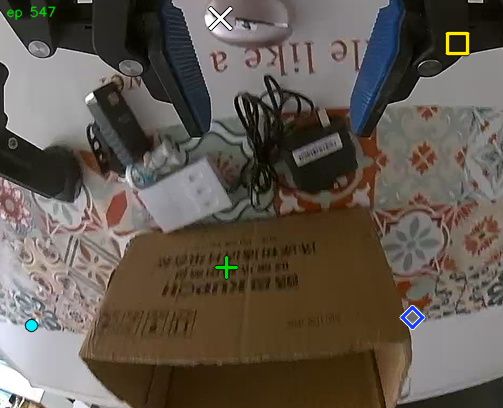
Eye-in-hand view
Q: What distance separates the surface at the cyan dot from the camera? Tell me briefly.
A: Looks like 0.465 m.
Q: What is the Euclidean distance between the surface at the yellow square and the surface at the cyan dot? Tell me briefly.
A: Close to 0.659 m.
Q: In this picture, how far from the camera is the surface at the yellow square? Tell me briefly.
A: Its depth is about 0.061 m.
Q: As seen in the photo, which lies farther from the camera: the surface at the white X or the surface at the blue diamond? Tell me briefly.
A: It would be the surface at the blue diamond.
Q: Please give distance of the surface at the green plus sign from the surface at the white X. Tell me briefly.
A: Roughly 0.182 m.
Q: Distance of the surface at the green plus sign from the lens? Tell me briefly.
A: That's 0.247 m.
